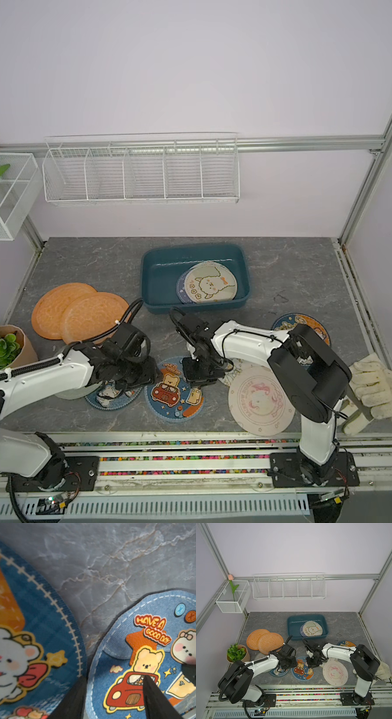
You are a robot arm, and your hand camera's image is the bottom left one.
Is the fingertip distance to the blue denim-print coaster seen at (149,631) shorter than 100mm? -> Yes.
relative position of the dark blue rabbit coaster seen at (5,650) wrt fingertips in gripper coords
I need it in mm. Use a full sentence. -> The move that takes the tool tip to the dark blue rabbit coaster seen at (5,650), in its own frame, is 66mm to the left, 42mm up and 10mm back.
